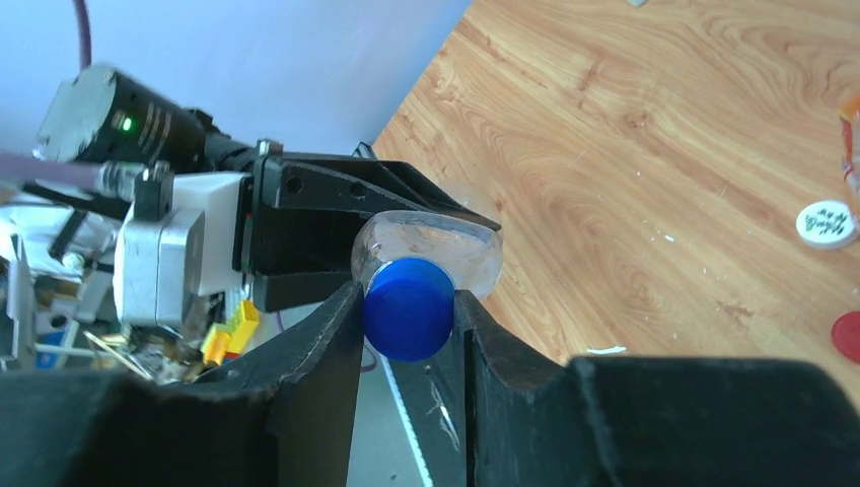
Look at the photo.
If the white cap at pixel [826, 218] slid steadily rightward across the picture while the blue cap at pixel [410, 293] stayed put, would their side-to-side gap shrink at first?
no
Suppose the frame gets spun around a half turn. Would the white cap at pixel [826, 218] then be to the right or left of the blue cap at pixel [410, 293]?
left
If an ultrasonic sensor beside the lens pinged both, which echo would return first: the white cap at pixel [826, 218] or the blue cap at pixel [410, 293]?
the blue cap
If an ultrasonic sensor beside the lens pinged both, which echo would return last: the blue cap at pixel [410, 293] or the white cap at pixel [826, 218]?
the white cap
